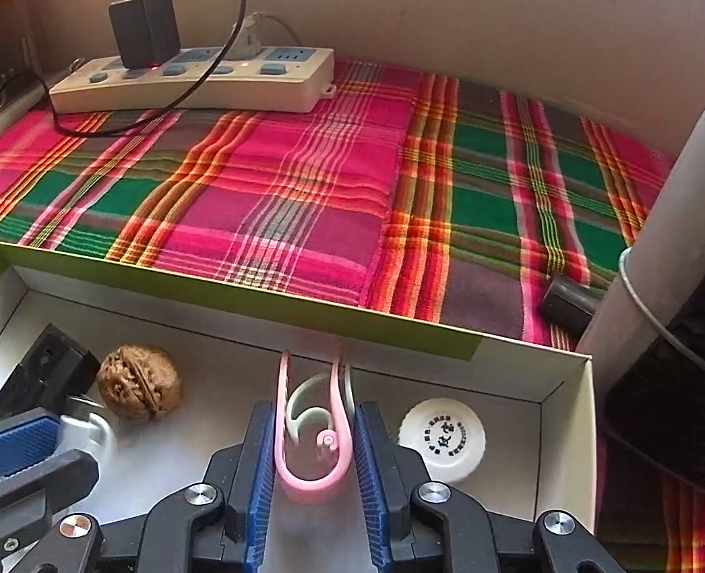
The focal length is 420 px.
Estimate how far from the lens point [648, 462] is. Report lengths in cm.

11.4 centimeters.

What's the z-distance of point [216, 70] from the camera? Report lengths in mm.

265 millimeters.

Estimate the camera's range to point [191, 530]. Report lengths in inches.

2.5 inches.

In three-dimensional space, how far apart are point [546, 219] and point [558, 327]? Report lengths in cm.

7.3 centimeters.

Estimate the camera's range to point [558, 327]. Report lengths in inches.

6.5 inches.

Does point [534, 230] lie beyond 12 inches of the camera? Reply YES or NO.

NO.

